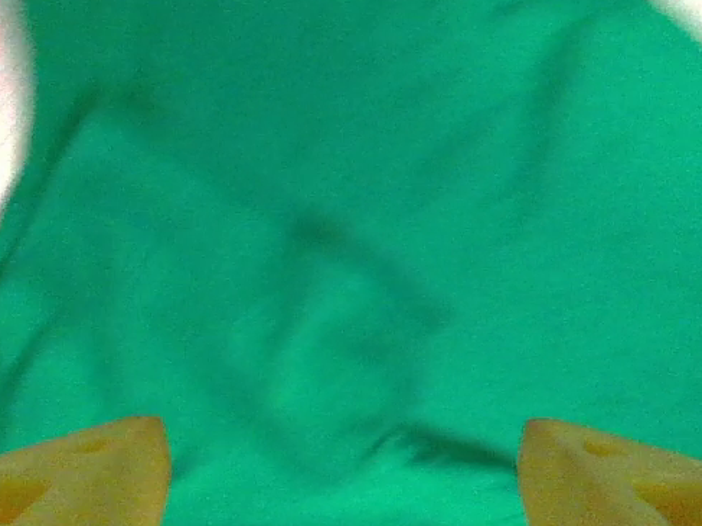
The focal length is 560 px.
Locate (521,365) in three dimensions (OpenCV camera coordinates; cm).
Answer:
(8.2, 4.9, 27.6)

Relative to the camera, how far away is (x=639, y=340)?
308 millimetres

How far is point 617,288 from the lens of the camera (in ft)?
0.977

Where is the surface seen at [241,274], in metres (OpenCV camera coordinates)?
(-0.042, 0.004, 0.215)

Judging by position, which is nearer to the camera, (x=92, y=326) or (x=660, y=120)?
(x=92, y=326)

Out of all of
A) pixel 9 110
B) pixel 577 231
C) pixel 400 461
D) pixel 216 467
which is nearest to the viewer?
pixel 9 110

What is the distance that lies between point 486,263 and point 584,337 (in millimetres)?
74

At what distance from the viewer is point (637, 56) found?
284 mm

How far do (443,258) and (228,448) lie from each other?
12.0 centimetres

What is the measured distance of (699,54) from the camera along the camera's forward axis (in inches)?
11.97

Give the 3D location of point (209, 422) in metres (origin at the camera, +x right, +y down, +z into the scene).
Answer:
(-0.054, 0.061, 0.213)

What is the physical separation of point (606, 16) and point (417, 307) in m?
0.170

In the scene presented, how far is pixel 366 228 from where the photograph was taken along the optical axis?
0.236 metres

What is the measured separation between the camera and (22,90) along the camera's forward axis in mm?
184

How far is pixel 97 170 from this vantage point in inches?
7.64

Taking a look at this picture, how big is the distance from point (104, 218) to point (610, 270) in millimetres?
244

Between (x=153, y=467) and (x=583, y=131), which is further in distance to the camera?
(x=583, y=131)

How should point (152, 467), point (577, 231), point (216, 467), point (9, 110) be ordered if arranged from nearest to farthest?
point (152, 467), point (9, 110), point (216, 467), point (577, 231)

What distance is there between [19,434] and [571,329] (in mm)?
247

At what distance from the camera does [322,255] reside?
0.748 feet

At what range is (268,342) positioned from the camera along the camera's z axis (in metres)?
0.220

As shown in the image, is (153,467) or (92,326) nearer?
(153,467)

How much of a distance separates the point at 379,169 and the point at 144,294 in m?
0.107
